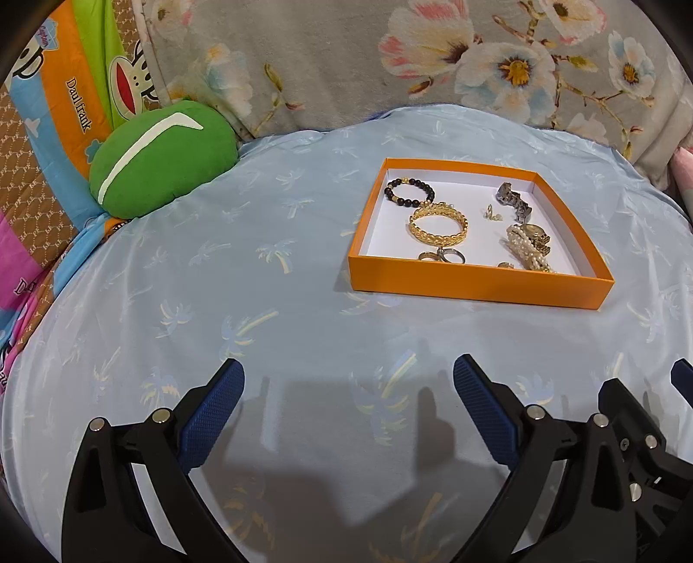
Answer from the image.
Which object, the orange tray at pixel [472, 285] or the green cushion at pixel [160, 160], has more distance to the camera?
green cushion
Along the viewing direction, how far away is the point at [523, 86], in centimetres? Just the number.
32.0
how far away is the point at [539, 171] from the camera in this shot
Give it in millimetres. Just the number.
300
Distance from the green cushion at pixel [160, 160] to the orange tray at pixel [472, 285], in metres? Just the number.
0.562
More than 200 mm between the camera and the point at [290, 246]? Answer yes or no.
yes
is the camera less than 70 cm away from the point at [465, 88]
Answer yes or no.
yes
